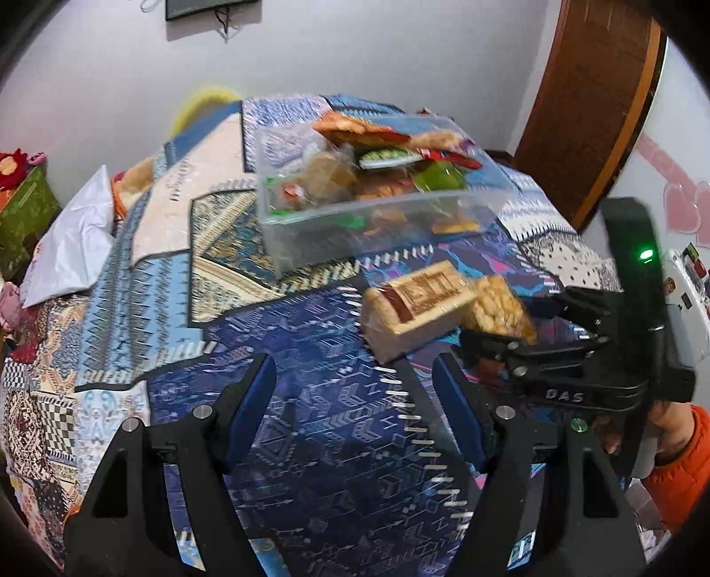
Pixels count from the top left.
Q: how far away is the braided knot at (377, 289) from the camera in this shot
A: I can't tell, because I don't see any braided knot.
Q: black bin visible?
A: no
